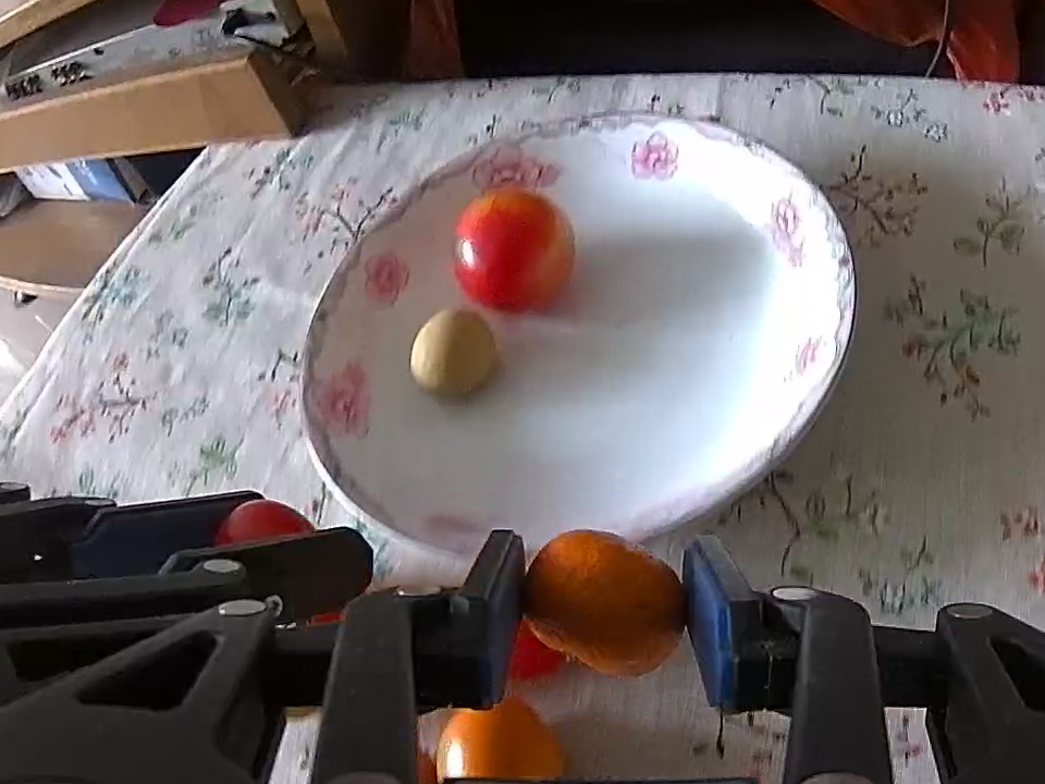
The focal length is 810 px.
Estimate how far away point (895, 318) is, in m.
0.261
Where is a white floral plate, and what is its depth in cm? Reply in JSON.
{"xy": [698, 333], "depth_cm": 27.0}
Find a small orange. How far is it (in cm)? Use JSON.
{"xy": [601, 599], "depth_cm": 12.9}
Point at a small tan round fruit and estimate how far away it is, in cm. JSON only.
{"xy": [456, 353], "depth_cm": 26.4}
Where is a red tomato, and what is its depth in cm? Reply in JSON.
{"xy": [511, 235], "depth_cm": 26.9}
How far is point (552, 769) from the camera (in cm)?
18.8
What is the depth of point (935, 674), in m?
0.083
